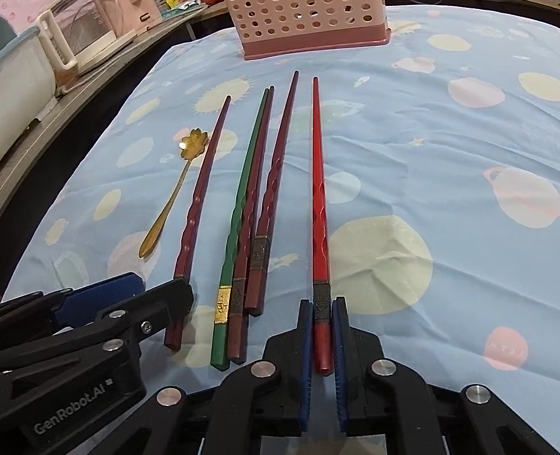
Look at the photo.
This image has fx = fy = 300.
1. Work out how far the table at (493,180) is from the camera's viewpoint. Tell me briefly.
I'd estimate 0.14 m.
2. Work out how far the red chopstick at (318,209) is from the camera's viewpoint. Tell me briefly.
I'd estimate 0.16 m.
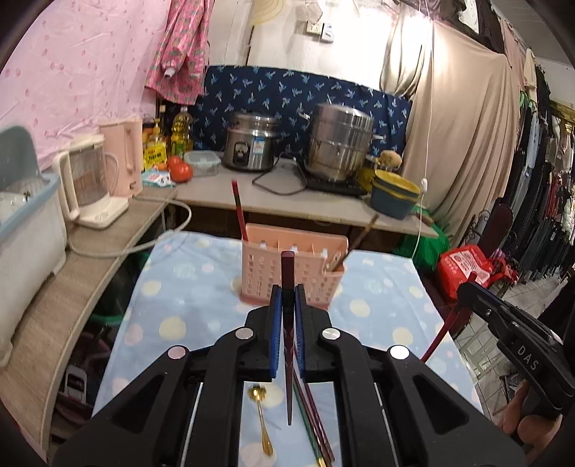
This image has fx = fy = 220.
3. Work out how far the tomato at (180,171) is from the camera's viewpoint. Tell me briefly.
I'd estimate 0.74 m.
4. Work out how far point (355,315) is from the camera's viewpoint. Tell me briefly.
I'd estimate 0.43 m.
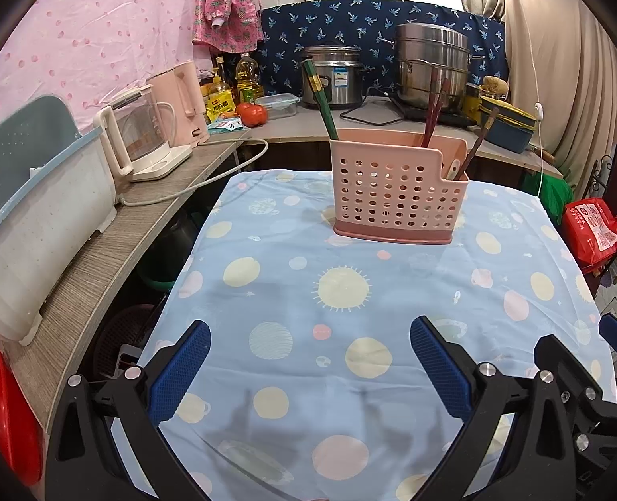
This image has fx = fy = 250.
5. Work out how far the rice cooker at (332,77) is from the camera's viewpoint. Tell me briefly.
I'd estimate 0.72 m.
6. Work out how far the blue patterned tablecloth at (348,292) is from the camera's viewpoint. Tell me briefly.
I'd estimate 0.29 m.
